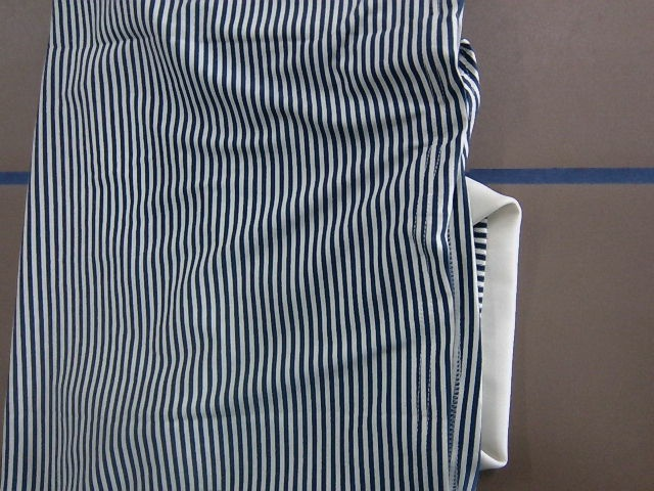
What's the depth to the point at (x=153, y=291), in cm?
33 cm

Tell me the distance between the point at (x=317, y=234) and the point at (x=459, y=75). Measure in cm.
13 cm

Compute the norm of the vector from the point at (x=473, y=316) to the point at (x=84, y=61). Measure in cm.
32 cm

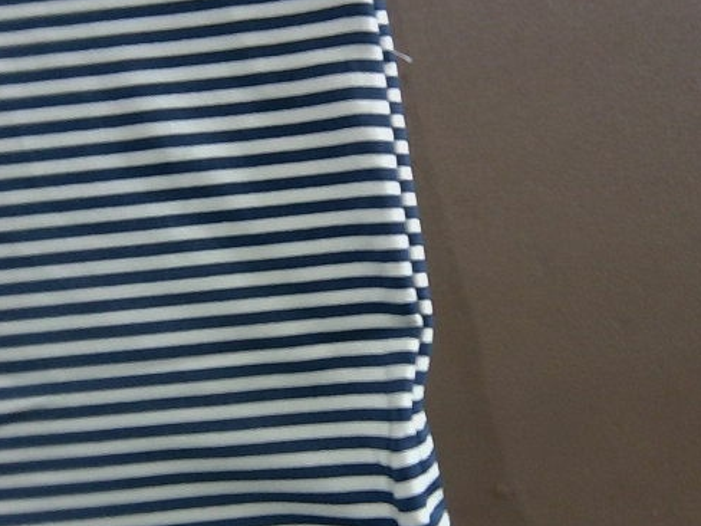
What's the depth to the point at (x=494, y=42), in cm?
16 cm

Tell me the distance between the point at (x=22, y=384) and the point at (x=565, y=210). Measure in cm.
14 cm

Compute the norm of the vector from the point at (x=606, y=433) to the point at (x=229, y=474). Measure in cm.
9 cm

